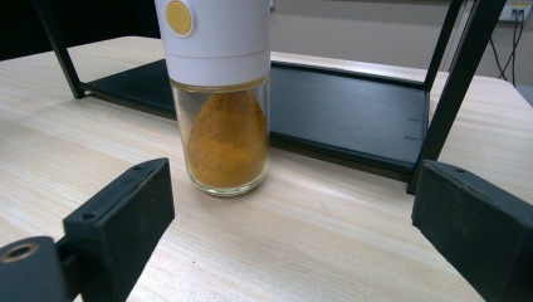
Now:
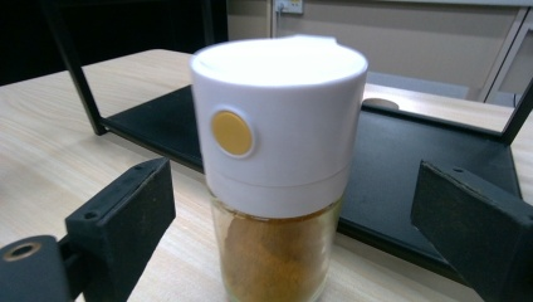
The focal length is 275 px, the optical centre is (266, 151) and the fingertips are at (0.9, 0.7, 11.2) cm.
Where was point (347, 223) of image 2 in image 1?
[287, 137]
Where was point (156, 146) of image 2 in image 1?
[131, 100]
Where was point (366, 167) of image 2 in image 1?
[311, 108]
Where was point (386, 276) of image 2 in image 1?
[318, 173]
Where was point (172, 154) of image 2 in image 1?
[146, 104]
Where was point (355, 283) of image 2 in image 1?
[292, 177]
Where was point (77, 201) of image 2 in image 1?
[63, 142]
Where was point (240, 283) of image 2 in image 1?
[199, 162]
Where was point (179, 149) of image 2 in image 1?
[152, 100]
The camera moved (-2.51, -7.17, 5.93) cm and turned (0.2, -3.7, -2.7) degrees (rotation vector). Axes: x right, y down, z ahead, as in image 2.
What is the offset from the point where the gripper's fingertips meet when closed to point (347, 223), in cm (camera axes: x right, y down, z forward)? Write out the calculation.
Same point in image 1: (287, 137)
Lens distortion: small
Without the rotation = (287, 137) rotated by (-0.2, 3.7, 2.7) degrees = (306, 139)
Shift in y = 139 - 223 = -84 px
Pixels from centre = 139 - 151 = -12 px
Depth = (focal length × move down - pixels from centre × move ahead) / shift = (275 × (-7.17) - (-12) × 5.93) / (-84) = (-1971.75 - (-71.16)) / (-84) = -1900.59 / (-84) = 22.6 cm
Right of the camera = (x - centre x) × depth / focal length = (347 - 266) × 22.6 / 275 = 6.7 cm
Down from the camera = (y - centre y) × depth / focal length = (223 - 151) × 22.6 / 275 = 5.9 cm
Offset = (right, down, depth) - fingertips = (6.7, 5.9, 22.6) - (0.9, 0.7, 11.2) = (5.8, 5.2, 11.4) cm
Between the fingers? no
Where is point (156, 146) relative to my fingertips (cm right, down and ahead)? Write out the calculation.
Same point in image 1: (131, 100)
Lens distortion: small
Without the rotation = (131, 100) rotated by (-0.2, 3.7, 2.7) degrees = (155, 97)
Shift in y = 97 - 146 = -49 px
Pixels from centre = 97 - 151 = -54 px
Depth = (focal length × move down - pixels from centre × move ahead) / shift = (275 × (-7.17) - (-54) × 5.93) / (-49) = (-1971.75 - (-320.22)) / (-49) = -1651.53 / (-49) = 33.7 cm
Right of the camera = (x - centre x) × depth / focal length = (156 - 266) × 33.7 / 275 = -13.5 cm
Down from the camera = (y - centre y) × depth / focal length = (146 - 151) × 33.7 / 275 = -0.6 cm
Offset = (right, down, depth) - fingertips = (-13.5, -0.6, 33.7) - (0.9, 0.7, 11.2) = (-14.4, -1.3, 22.5) cm
Between the fingers? no
